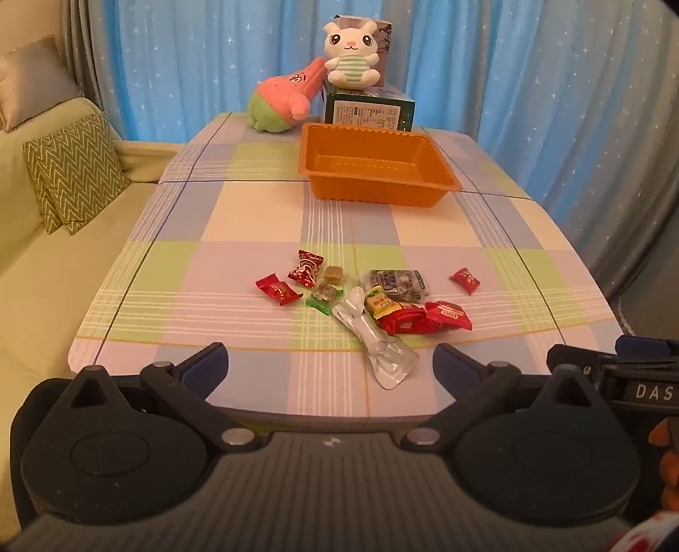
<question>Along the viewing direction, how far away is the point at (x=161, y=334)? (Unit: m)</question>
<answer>0.318</answer>
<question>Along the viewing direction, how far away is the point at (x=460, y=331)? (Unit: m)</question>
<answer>0.359</answer>
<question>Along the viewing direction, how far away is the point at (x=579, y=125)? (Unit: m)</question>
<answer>0.784</answer>
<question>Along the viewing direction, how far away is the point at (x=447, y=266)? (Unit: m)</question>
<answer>0.443</answer>
